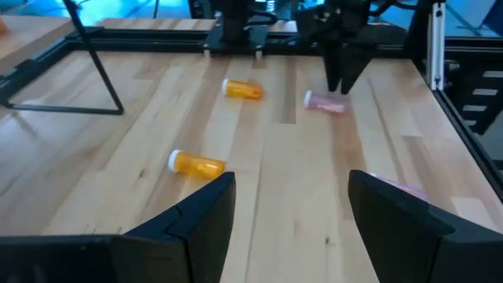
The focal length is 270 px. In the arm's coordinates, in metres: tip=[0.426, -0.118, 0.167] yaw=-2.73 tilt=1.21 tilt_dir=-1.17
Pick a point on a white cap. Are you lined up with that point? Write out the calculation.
White cap: at (175, 153)
Where the gripper would land, going straight down: below the picture
Offset right in the picture ≈ -0.120 m
Offset up in the picture ≈ 0.165 m
Picture right, in the arm's axes = (cos(yaw), sin(yaw)) = (cos(-2.73), sin(-2.73)) = (-0.916, -0.400)
Picture up, in the arm's axes = (-sin(yaw), cos(yaw)) = (0.400, -0.916)
Move = offset right × picture right + offset up × picture up = -0.120 × (-0.916, -0.400) + 0.165 × (0.400, -0.916) = (0.176, -0.103) m
Target = tip + move = (0.426, -0.118) + (0.176, -0.103) = (0.602, -0.221) m
Length of the move = √(0.176² + (-0.103)²) = 0.204 m
Lined up (within 0.02 m)? 0.204 ≥ 0.02, so no
